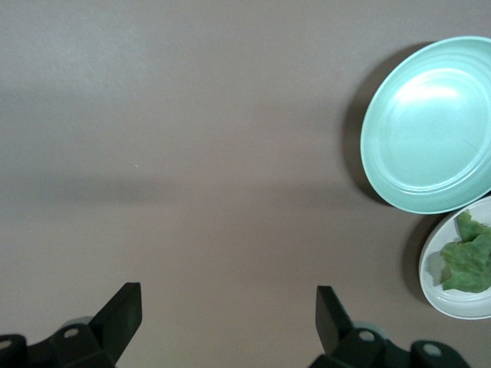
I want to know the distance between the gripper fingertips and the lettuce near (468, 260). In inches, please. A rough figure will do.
Something like 15 inches.
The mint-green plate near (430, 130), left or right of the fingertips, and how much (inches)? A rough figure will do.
9 inches right to line up with the mint-green plate near (430, 130).
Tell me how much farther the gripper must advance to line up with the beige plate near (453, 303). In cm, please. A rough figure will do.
26 centimeters more.
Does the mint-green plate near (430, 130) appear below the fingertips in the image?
No.
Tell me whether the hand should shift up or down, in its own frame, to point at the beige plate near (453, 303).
For pointing at the beige plate near (453, 303), the required vertical shift in the end effector's frame is down.
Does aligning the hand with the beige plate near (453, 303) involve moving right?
Yes
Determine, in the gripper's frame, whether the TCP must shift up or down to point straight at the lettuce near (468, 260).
For pointing at the lettuce near (468, 260), the required vertical shift in the gripper frame is down.
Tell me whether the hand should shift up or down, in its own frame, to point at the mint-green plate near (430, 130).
For pointing at the mint-green plate near (430, 130), the required vertical shift in the gripper frame is up.
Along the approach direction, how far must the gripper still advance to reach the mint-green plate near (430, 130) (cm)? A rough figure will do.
20 centimeters or so.
